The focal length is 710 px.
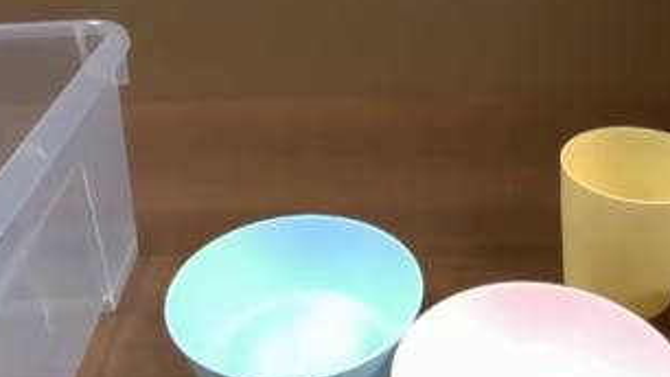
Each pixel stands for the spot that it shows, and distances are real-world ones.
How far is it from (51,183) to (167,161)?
260 millimetres

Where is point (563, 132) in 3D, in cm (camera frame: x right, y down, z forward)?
(18.5, -4.5, 55.9)

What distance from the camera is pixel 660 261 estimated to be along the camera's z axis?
0.34 m

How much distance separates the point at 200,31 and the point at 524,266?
1.124 ft

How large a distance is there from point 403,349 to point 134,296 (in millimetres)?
186

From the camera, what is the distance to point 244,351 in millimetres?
367

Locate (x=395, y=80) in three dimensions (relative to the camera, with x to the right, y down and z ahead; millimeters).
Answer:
(54, -95, 621)

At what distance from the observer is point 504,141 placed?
550 millimetres

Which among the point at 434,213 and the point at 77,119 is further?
the point at 434,213

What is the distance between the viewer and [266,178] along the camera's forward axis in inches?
20.65

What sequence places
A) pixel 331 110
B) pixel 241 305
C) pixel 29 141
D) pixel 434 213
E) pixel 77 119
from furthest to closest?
pixel 331 110, pixel 434 213, pixel 241 305, pixel 77 119, pixel 29 141

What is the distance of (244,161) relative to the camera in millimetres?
545

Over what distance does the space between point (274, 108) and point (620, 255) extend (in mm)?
357

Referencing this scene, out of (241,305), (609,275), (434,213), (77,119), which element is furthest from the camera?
(434,213)

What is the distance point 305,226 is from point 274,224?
0.02 metres

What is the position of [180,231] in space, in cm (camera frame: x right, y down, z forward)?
(-9.9, 2.8, 47.3)

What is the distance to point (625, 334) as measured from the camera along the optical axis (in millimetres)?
305

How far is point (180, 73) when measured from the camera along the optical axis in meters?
0.63

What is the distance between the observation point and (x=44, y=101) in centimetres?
43.8

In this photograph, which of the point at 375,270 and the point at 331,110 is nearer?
the point at 375,270

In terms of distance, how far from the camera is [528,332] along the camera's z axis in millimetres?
327

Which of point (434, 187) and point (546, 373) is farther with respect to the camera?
point (434, 187)

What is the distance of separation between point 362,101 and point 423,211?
0.18 m
